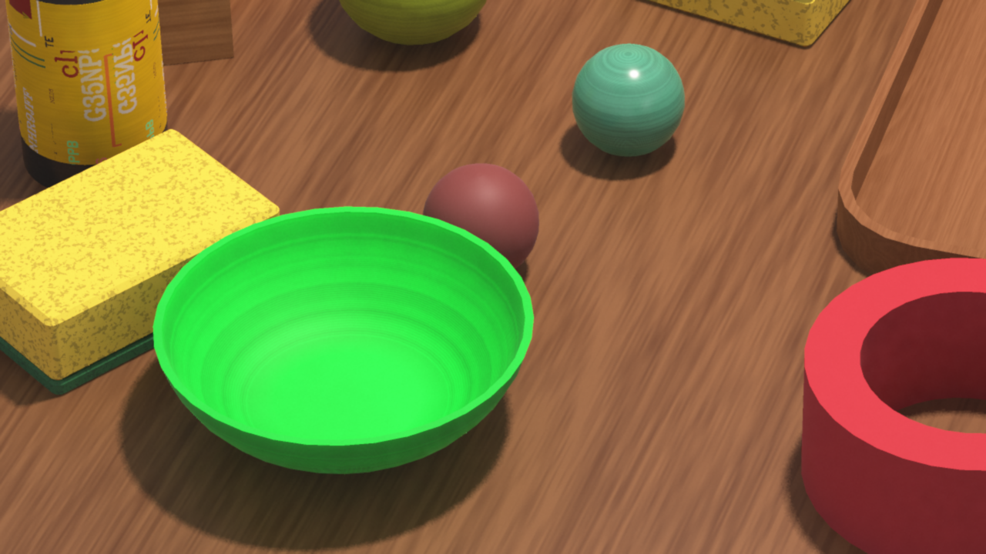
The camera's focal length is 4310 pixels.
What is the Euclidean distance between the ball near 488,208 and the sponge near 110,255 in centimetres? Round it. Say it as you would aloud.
fourteen centimetres

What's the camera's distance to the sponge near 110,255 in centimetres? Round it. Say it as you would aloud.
one hundred fifty-four centimetres

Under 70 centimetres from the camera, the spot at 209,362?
no

